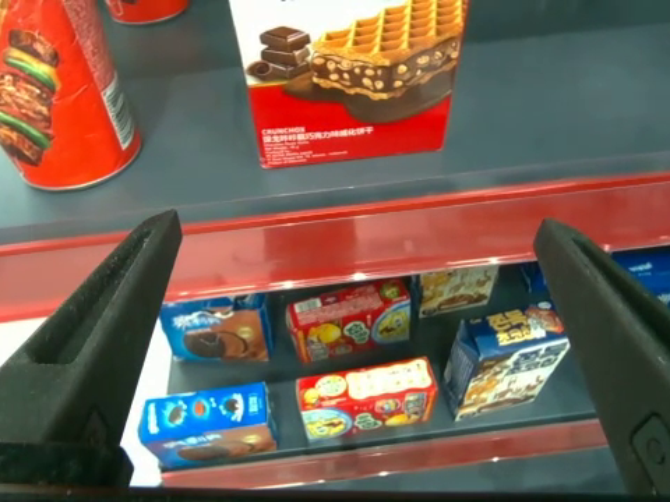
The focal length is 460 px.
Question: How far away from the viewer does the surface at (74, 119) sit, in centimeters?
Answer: The depth is 20.2 centimeters.

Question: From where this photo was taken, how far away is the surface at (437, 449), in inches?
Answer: Around 19.9 inches.

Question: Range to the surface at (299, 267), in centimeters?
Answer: Depth: 22.1 centimeters.

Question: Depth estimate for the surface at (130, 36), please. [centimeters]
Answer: About 31.9 centimeters.

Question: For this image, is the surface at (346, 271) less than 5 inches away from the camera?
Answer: Nope.

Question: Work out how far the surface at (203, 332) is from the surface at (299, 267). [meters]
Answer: Around 0.348 meters, point to point.

